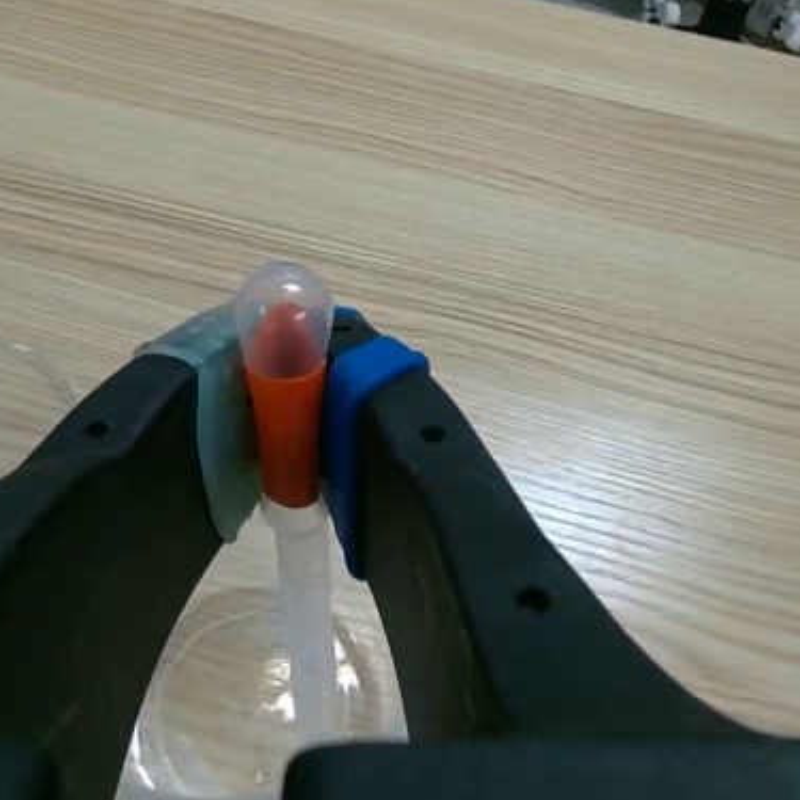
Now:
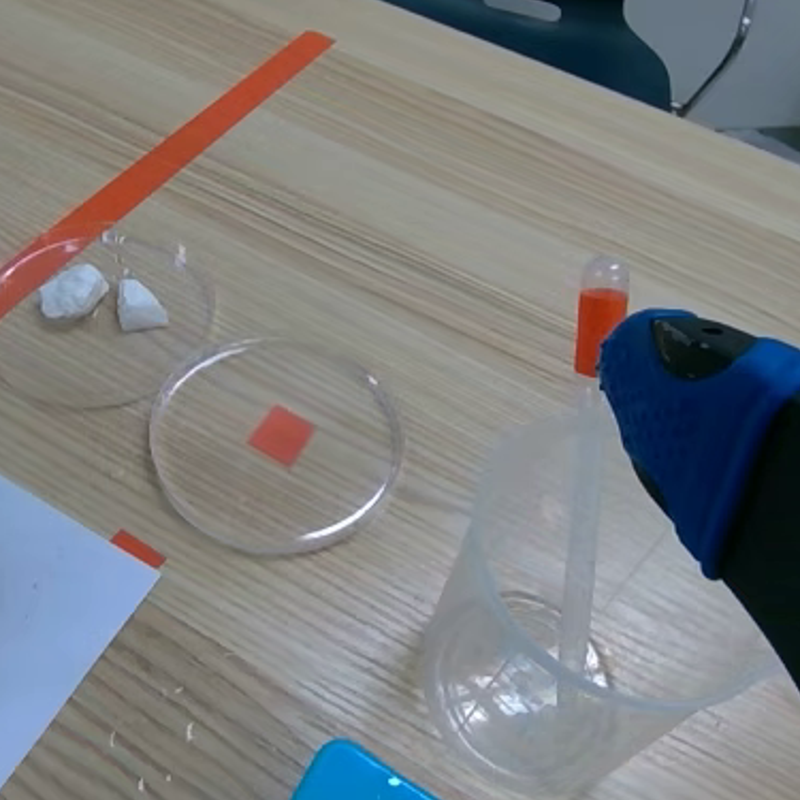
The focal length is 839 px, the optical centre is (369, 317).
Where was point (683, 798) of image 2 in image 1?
hidden
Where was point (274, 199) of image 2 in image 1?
out of view
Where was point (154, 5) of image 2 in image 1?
out of view
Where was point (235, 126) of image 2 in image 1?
out of view
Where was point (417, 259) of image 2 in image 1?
[101, 196]
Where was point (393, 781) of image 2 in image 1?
out of view
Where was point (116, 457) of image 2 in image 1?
out of view
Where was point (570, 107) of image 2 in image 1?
out of view
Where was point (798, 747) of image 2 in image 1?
hidden
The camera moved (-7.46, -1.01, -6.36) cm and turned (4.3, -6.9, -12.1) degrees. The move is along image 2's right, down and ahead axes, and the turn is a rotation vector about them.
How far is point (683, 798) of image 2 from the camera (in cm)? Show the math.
In image 1: hidden, so can't triangulate
Depth by eye ≈ 24.9 cm
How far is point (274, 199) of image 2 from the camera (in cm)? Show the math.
In image 1: out of view, so can't triangulate
Depth by eye ≈ 40.0 cm
